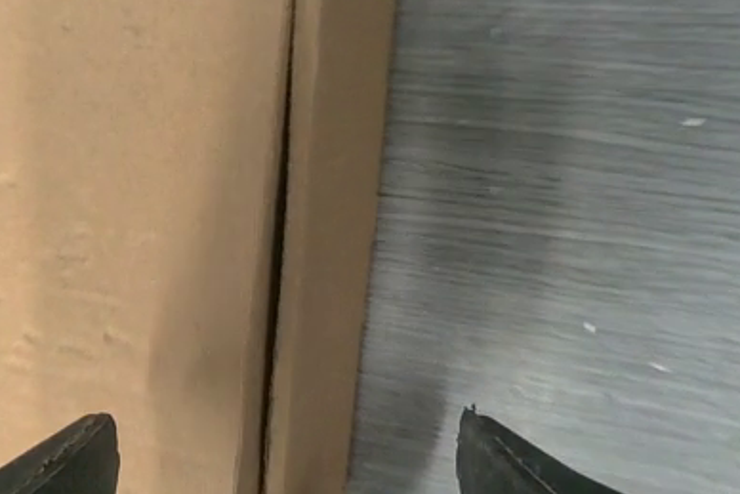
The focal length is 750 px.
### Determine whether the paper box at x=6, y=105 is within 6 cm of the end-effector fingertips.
No.

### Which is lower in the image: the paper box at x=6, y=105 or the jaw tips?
The jaw tips.

